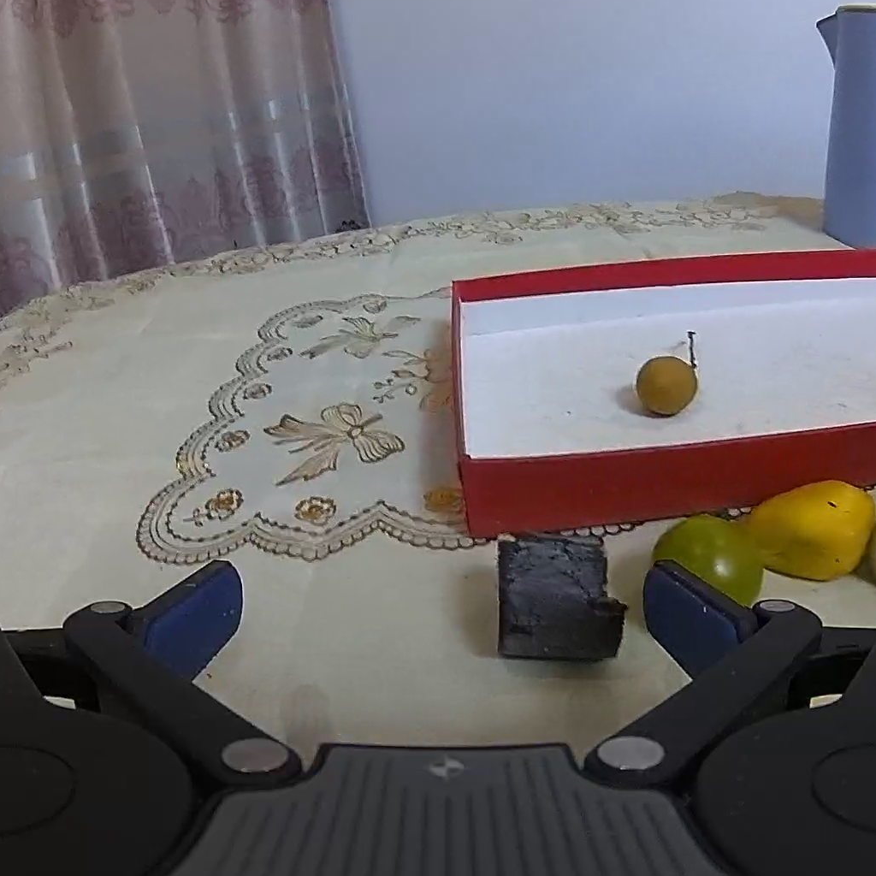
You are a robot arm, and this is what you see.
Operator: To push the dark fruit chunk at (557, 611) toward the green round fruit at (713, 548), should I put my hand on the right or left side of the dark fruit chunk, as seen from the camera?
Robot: left
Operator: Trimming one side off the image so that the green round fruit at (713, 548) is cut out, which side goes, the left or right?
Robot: right
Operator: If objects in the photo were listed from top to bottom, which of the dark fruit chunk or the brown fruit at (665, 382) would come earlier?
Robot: the brown fruit
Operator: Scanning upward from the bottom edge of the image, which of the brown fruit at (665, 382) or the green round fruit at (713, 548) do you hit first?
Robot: the green round fruit
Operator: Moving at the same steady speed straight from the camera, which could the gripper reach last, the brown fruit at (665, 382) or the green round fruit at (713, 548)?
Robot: the brown fruit
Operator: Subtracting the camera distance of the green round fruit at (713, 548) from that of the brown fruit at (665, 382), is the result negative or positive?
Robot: positive
